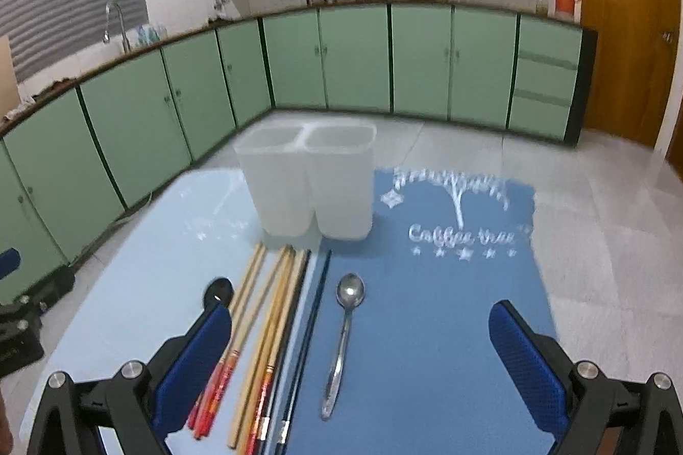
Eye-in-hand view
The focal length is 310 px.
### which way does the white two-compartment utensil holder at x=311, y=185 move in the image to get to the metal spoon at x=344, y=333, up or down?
Down

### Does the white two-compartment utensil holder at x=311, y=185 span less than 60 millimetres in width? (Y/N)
N

